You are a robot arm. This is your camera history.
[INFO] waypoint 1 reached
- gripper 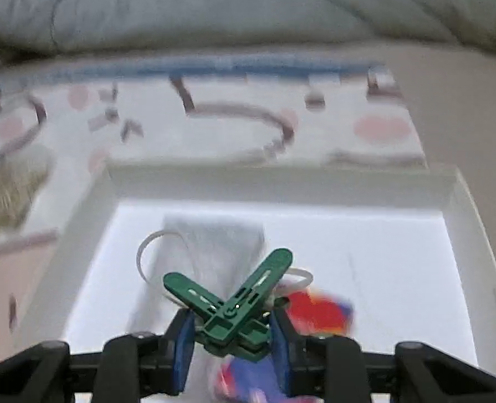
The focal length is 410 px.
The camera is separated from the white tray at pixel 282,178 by 347 millimetres.
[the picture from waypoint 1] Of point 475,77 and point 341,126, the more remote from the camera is point 475,77.
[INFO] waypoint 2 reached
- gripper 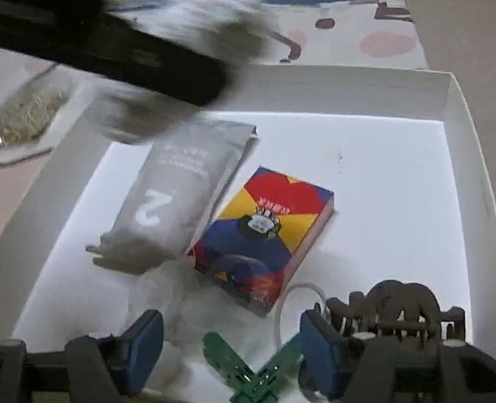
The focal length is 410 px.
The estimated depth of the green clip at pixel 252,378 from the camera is 202 millimetres.
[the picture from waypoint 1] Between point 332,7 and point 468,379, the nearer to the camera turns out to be point 468,379.
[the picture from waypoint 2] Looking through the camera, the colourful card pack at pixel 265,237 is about 255 millimetres away.
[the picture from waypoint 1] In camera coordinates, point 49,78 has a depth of 535 millimetres.
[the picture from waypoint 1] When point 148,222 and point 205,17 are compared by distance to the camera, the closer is point 148,222.
